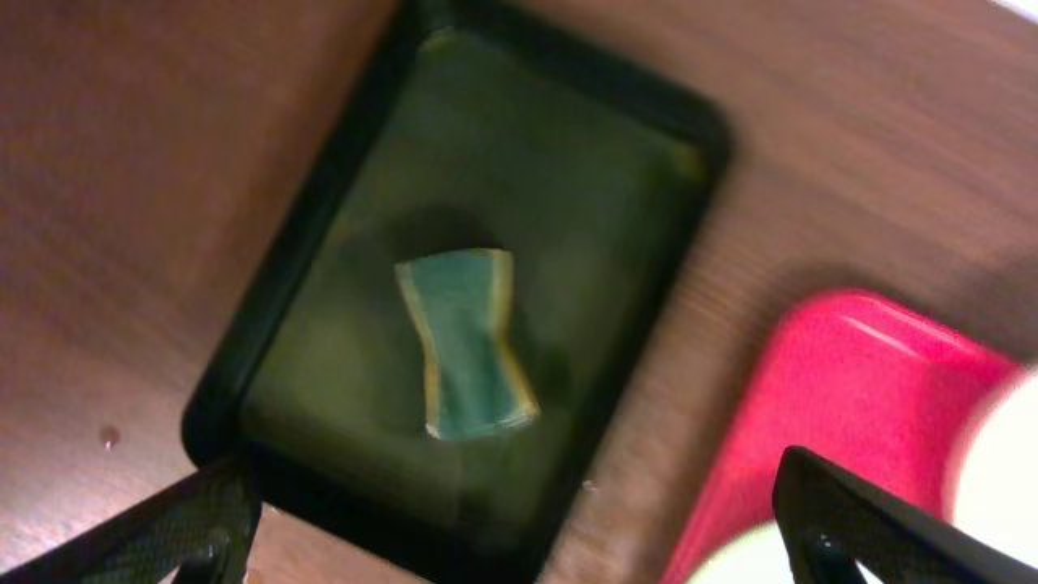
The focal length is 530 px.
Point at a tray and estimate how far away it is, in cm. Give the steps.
Location: (513, 146)
Endpoints: (340, 536), (580, 43)
Span in the image = sqrt((580 - 340)^2 + (536 - 43)^2) = 548 px
Physical span: about 29.1 cm
Distance from the camera = focal length * physical span / span in the image = 530 * 29.1 / 548 = 28.1 cm
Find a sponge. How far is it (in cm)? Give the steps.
Location: (456, 283)
Endpoints: (451, 251), (484, 435)
Span in the image = sqrt((484 - 451)^2 + (435 - 251)^2) = 187 px
Physical span: about 9.4 cm
Distance from the camera = focal length * physical span / span in the image = 530 * 9.4 / 187 = 26.6 cm
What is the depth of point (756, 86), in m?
0.308
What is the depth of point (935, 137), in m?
0.311
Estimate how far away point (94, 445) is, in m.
0.284
